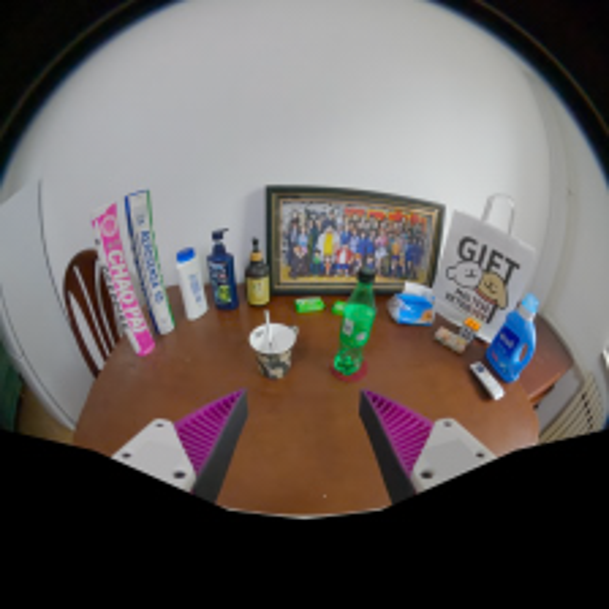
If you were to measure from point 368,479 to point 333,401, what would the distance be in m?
0.187

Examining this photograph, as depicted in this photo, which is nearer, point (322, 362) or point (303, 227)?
point (322, 362)

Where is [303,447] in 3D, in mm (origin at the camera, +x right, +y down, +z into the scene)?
(-3, 258, 372)

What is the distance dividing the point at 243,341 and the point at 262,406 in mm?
205

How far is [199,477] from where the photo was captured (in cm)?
6.3

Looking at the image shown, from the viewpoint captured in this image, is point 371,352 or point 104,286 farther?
point 104,286

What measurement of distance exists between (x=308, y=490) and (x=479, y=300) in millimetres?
693

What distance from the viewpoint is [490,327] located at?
579 millimetres

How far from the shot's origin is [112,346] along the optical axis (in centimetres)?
73.1

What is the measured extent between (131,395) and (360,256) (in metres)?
0.776

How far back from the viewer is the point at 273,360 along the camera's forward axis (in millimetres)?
460

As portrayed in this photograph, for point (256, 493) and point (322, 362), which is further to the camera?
point (322, 362)

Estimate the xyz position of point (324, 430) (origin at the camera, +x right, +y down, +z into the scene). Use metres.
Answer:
(0.038, 0.240, 0.402)

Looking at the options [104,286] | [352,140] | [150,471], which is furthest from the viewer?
[104,286]

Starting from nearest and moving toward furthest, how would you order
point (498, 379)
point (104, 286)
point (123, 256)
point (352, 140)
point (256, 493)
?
point (256, 493)
point (123, 256)
point (498, 379)
point (352, 140)
point (104, 286)

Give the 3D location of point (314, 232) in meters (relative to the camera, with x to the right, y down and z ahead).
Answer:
(0.028, -0.222, 0.720)

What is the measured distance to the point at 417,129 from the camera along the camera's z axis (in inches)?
23.15

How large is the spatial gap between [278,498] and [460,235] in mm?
803

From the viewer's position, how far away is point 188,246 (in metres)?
0.753

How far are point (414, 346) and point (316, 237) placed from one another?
0.438 m

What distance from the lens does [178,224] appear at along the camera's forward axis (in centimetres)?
70.5

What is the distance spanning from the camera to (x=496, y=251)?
50.9 cm

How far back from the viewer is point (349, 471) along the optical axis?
1.076 ft
